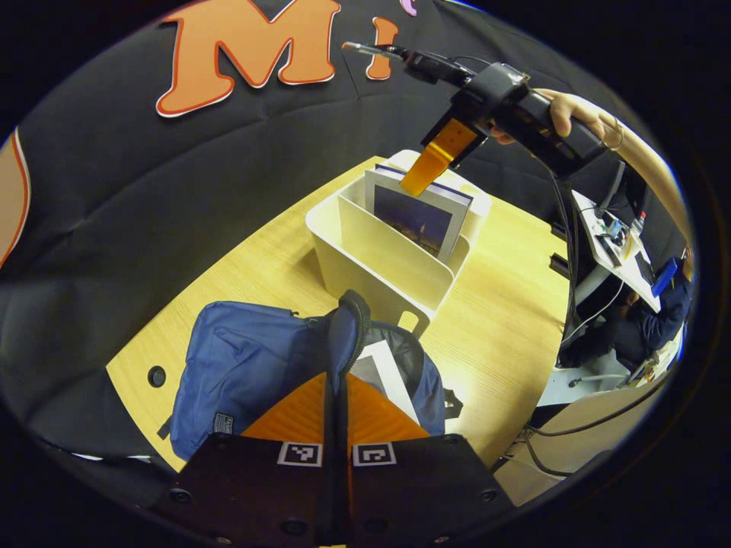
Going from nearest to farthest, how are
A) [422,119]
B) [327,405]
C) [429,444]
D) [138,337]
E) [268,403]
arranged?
[429,444] → [327,405] → [268,403] → [138,337] → [422,119]

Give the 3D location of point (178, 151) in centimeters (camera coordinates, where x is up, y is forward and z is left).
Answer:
(21.1, 23.3, 26.1)

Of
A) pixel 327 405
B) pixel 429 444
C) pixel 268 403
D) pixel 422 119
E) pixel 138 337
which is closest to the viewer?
pixel 429 444

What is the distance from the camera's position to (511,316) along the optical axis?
0.446 metres

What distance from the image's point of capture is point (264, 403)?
0.268m

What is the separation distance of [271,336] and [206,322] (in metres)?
0.110

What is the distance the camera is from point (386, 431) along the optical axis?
0.080 m

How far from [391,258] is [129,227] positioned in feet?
1.461

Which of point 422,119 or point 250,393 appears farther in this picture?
point 422,119

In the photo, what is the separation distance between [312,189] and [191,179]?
0.416 meters

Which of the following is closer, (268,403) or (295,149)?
(268,403)

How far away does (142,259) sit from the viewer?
0.292 metres

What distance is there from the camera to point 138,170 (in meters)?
0.192

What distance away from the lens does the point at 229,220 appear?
0.455m

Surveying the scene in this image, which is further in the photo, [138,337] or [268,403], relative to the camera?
[138,337]

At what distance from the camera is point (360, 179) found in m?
0.404

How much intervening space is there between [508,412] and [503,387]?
0.058 metres

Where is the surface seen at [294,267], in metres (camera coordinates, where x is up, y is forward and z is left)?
(0.017, 0.516, 0.155)

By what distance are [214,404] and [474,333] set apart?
46.2cm

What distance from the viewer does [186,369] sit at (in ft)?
0.863

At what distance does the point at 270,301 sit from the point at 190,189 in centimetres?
29.2

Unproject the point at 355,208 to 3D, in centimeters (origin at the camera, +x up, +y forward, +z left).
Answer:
(12.0, 37.9, 1.3)

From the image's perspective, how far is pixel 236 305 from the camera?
0.347m
